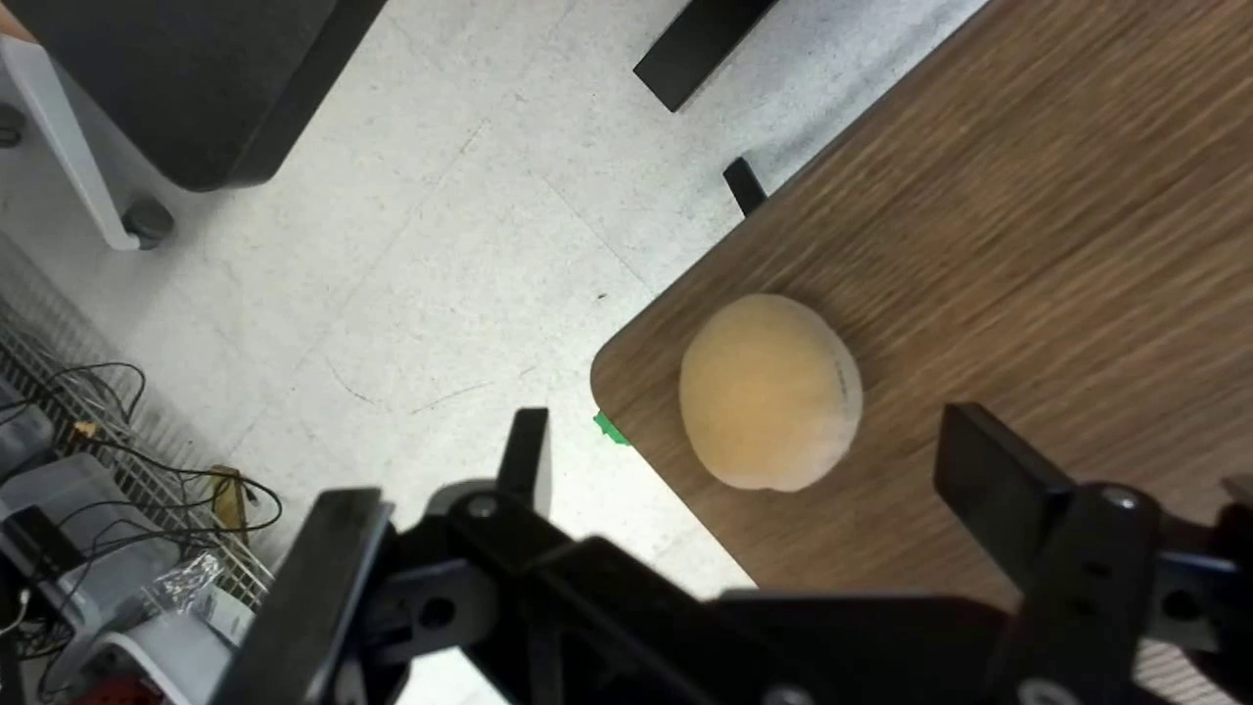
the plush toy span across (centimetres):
4.7
